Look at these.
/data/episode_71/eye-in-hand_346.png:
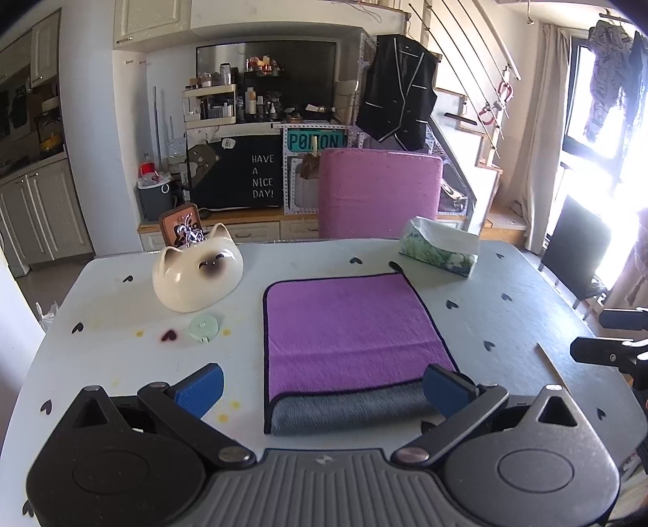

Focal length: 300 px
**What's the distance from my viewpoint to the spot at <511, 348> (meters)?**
0.474 metres

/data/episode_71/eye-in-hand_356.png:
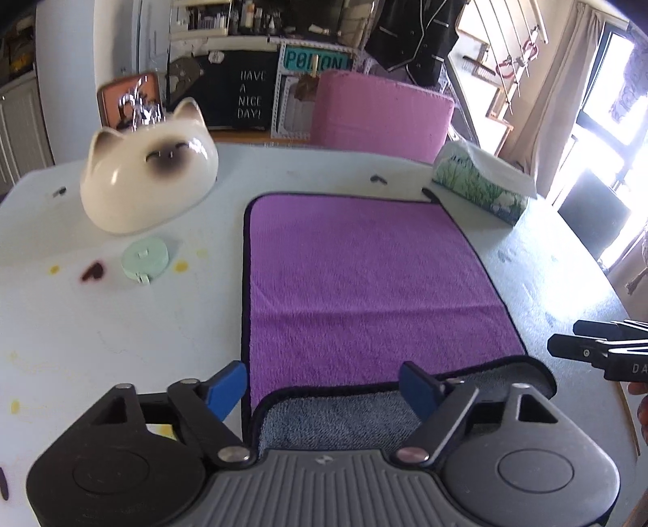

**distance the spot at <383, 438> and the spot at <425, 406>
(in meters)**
0.099 metres

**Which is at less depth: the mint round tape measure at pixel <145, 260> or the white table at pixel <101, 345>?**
the white table

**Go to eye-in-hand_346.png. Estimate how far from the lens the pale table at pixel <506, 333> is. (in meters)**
0.503 metres

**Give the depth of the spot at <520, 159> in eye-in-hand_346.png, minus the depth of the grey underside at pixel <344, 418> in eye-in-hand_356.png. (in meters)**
2.023 metres

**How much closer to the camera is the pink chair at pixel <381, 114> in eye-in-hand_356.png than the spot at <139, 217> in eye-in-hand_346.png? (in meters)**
0.483 metres

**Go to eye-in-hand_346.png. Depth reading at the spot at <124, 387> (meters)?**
0.369 metres

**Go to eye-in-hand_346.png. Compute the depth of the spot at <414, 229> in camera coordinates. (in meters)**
0.628 metres

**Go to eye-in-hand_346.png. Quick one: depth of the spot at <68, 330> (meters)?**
0.432 metres

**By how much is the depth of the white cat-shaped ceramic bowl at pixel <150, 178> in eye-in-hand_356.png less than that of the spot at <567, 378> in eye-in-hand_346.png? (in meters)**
0.159 metres

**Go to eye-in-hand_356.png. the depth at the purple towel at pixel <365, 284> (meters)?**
0.295 metres

